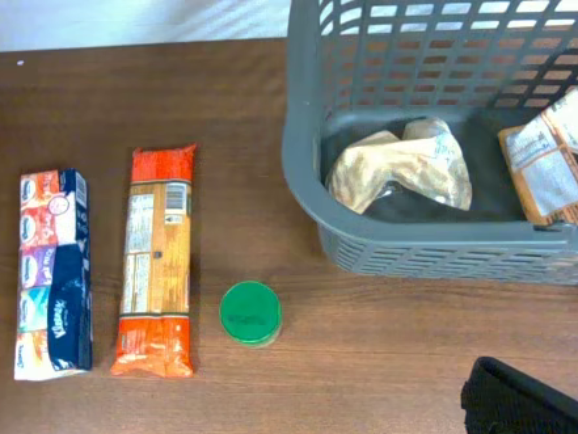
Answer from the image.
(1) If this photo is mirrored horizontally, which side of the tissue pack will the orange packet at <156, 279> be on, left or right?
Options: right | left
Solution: left
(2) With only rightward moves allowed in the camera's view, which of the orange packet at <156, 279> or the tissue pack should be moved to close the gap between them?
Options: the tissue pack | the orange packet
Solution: the tissue pack
